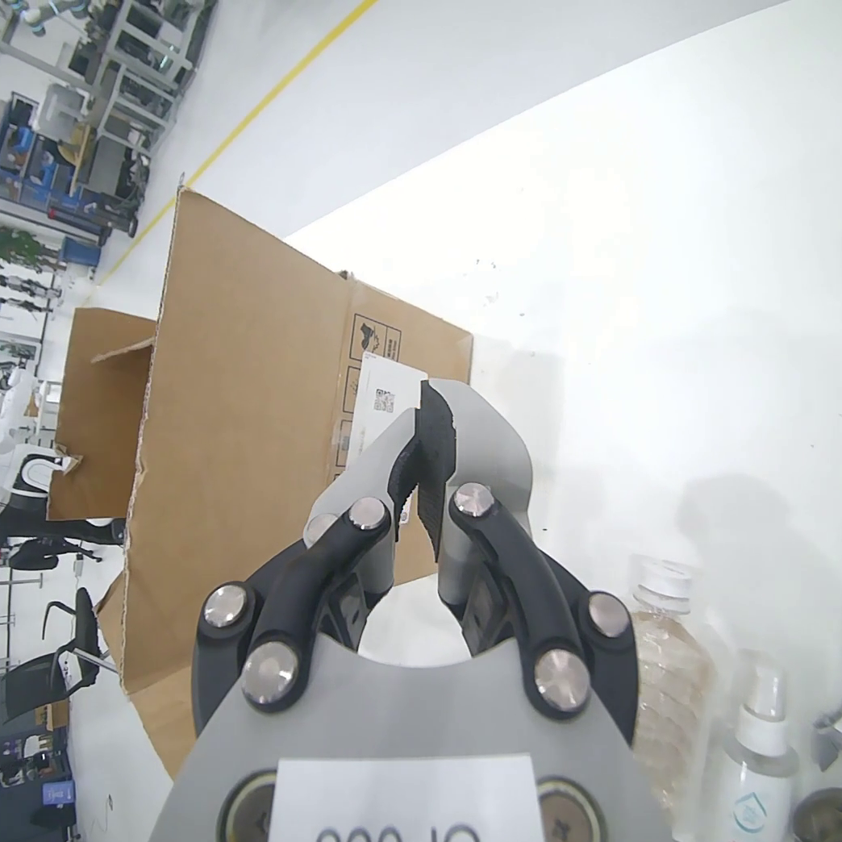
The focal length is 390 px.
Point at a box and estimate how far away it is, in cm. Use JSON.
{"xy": [245, 387], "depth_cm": 20.2}
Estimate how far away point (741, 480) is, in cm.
23.5
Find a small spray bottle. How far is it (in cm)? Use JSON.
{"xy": [760, 759], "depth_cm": 18.8}
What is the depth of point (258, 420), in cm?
21.0
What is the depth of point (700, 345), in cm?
25.9
